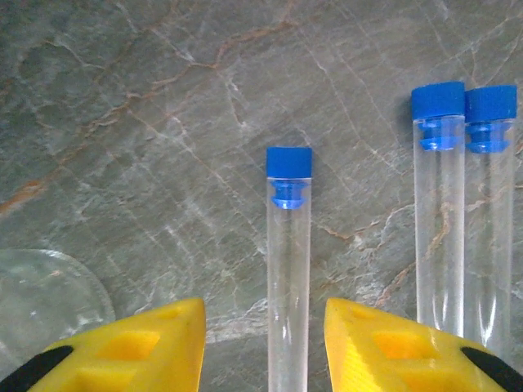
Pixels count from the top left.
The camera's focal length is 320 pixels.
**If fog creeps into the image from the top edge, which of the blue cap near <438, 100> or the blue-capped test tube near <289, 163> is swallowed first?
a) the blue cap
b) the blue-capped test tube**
a

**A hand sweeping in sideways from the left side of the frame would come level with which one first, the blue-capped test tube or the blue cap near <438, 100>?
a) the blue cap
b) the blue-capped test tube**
b

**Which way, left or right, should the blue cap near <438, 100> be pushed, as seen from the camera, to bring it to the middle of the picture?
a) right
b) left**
b

